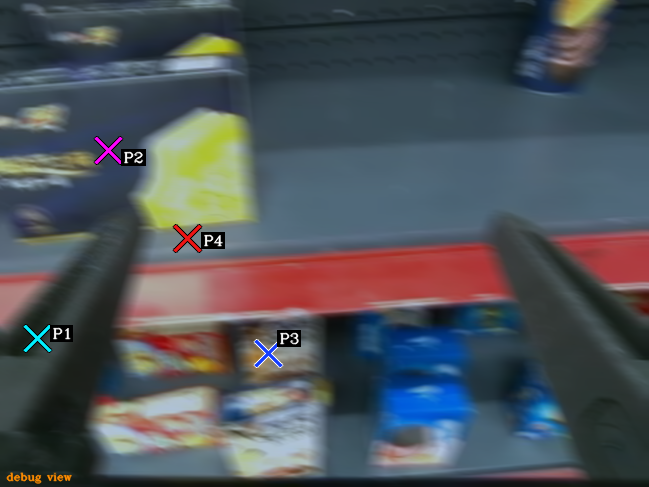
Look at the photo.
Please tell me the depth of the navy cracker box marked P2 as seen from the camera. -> 250 millimeters.
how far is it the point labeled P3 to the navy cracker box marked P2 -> 396 millimeters.
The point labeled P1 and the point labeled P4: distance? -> 216 millimeters.
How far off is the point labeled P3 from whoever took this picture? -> 586 millimeters.
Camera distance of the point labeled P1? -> 76 millimeters.
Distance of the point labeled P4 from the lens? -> 287 millimeters.
